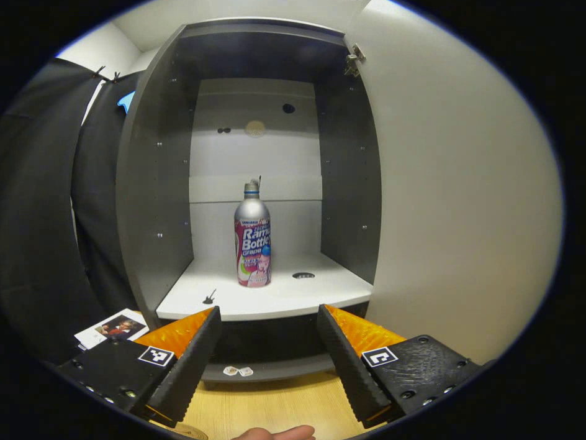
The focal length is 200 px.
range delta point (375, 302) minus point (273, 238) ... -209 mm
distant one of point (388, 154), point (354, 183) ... point (354, 183)
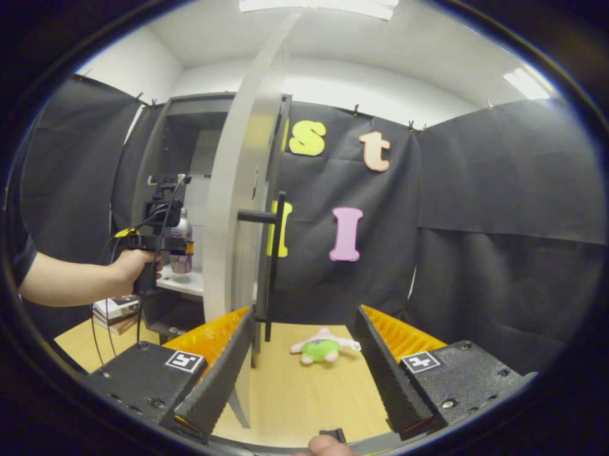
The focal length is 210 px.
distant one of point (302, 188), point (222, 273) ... point (302, 188)
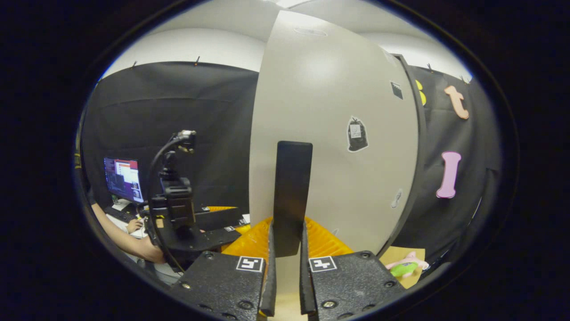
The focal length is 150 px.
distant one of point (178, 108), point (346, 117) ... point (178, 108)
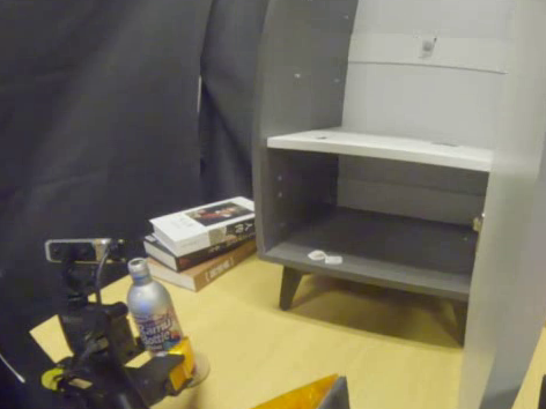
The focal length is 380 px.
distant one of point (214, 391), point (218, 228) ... point (218, 228)
